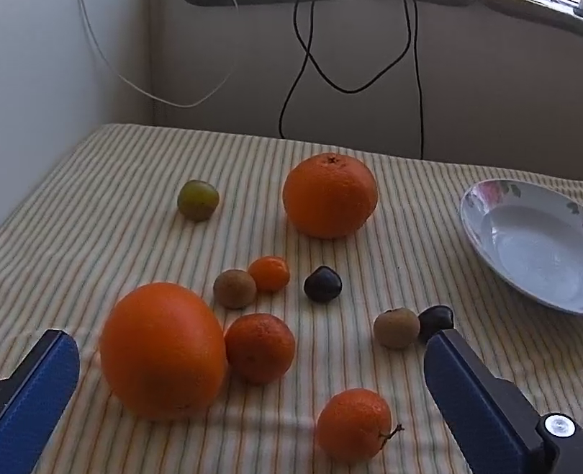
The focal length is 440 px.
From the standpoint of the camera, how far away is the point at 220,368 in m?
0.207

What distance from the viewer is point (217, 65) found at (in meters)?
0.603

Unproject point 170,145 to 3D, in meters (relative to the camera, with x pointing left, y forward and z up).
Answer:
(0.126, 0.443, 0.095)

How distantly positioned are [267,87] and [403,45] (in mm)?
207

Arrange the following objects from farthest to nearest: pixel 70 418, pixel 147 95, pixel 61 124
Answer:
pixel 147 95
pixel 61 124
pixel 70 418

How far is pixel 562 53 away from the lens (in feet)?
1.804

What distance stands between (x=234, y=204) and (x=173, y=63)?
13.74 inches

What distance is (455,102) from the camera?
0.617 metres

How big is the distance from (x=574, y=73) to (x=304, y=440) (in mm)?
671

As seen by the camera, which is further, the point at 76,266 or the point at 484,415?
the point at 76,266

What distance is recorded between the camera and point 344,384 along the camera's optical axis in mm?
243

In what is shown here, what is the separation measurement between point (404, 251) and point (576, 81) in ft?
1.653

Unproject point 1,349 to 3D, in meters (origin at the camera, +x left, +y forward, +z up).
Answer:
(0.177, 0.225, -0.073)

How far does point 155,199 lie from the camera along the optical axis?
0.369 meters

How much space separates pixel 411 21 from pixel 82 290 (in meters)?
0.529

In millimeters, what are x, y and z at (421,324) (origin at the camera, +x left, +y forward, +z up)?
(-82, 268, -55)

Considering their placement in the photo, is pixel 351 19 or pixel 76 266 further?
pixel 351 19

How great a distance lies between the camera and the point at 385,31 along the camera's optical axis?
1.832ft

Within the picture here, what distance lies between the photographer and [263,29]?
0.566 metres

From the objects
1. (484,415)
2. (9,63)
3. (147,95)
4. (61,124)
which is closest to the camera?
(484,415)

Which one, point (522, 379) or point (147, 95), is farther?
point (147, 95)

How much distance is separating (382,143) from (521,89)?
243 millimetres

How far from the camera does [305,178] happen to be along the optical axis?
0.330 meters
